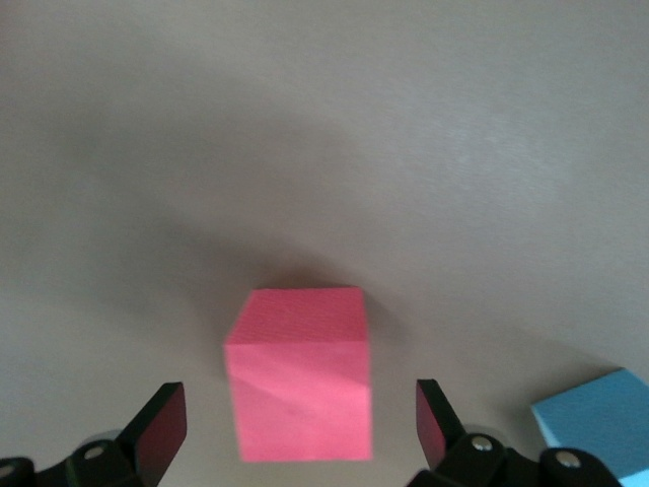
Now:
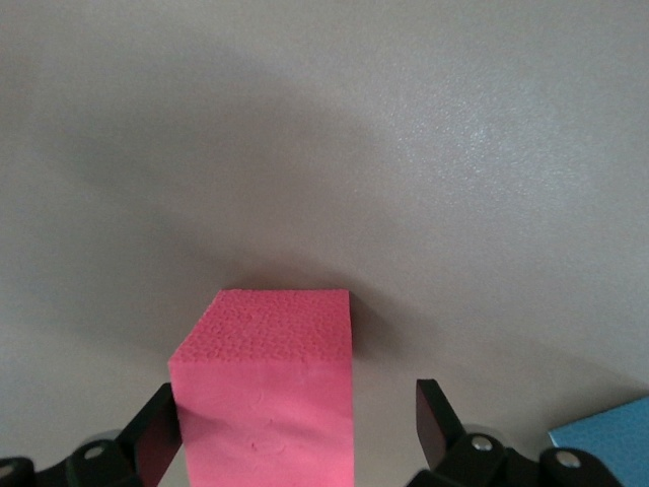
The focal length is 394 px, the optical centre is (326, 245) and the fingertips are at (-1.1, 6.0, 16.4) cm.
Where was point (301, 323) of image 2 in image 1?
[325, 314]
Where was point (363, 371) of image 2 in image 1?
[373, 357]
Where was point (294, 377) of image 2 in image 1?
[322, 354]
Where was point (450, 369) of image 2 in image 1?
[446, 353]
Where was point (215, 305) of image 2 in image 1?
[252, 302]
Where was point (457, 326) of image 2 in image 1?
[451, 316]
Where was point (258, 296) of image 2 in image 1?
[286, 294]
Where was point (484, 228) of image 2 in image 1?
[470, 233]
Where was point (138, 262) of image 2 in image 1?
[185, 267]
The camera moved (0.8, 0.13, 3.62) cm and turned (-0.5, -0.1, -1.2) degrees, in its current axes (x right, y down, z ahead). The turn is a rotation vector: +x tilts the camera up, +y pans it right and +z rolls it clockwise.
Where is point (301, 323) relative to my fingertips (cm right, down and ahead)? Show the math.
Match in image 1: (325, 314)
Lens distortion: small
Corrected for the turn = (325, 314) rotated by (0.5, 0.1, 1.2) degrees = (324, 310)
Shift in x = 324 - 301 = 23 px
Pixels from centre = 324 - 326 = -2 px
Depth = (focal length · move right - pixels from centre · move ahead) / shift = (394 · 0.8 - (-2) · 3.62) / 23 = (315.2 - (-7.24)) / 23 = 322.44 / 23 = 14.0 cm
Right of the camera = (x - centre x) · depth / focal length = (301 - 326) · 14.0 / 394 = -0.9 cm
Down from the camera = (y - centre y) · depth / focal length = (323 - 245) · 14.0 / 394 = 2.8 cm
From the fingertips = (right, down, depth) - fingertips = (-0.9, 2.8, 14.0) - (-1.1, 6.0, 16.4) = (0.2, -3.2, -2.4) cm
Between the fingers? no
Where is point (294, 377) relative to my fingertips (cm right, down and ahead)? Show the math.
Match in image 1: (322, 354)
Lens distortion: small
Corrected for the turn = (322, 354) rotated by (0.5, 0.1, 1.2) degrees = (320, 350)
Shift in y = 350 - 377 = -27 px
Pixels from centre = 350 - 245 = 105 px
Depth = (focal length · move down - pixels from centre · move ahead) / shift = (394 · 0.13 - 105 · 3.62) / (-27) = (51.22 - 380.1) / (-27) = -328.88 / (-27) = 12.2 cm
Right of the camera = (x - centre x) · depth / focal length = (294 - 326) · 12.2 / 394 = -1.0 cm
Down from the camera = (y - centre y) · depth / focal length = (377 - 245) · 12.2 / 394 = 4.1 cm
From the fingertips = (right, down, depth) - fingertips = (-1.0, 4.1, 12.2) - (-1.1, 6.0, 16.4) = (0.1, -1.9, -4.2) cm
Between the fingers? no
